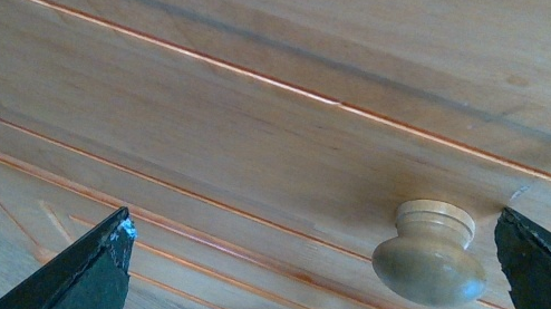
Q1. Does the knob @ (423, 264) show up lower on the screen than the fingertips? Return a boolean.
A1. true

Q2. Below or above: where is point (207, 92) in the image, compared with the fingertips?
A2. above

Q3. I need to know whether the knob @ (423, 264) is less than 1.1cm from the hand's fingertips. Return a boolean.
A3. false

